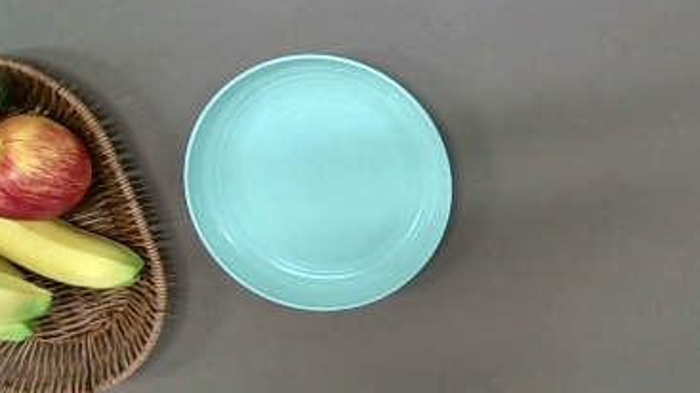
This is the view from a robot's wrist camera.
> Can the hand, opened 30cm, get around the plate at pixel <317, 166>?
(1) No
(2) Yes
2
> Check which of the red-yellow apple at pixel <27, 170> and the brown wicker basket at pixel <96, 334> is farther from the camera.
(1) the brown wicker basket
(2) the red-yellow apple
1
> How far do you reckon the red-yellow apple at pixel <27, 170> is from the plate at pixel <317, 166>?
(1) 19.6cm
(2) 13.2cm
1
